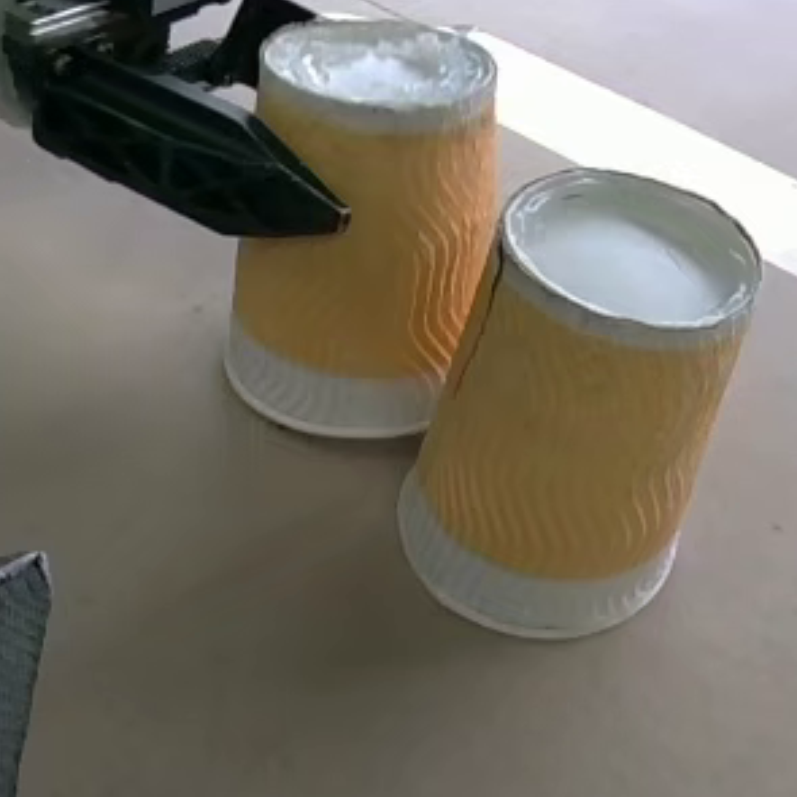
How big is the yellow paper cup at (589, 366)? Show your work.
Physical size: about 10.3 cm
Edge pixels: (501, 631), (651, 182)
Size in the image = sqrt((651 - 501)^2 + (631 - 182)^2) = 473 px
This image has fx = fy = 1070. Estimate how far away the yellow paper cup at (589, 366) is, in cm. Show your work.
Distance = focal length * physical size / size in the image = 1070 * 10.3 / 473 = 23.3 cm
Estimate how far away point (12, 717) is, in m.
0.091
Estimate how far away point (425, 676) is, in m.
0.230
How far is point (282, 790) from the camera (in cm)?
21.1
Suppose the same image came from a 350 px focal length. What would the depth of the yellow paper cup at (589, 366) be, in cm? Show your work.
Distance = focal length * physical size / size in the image = 350 * 10.3 / 473 = 7.6 cm
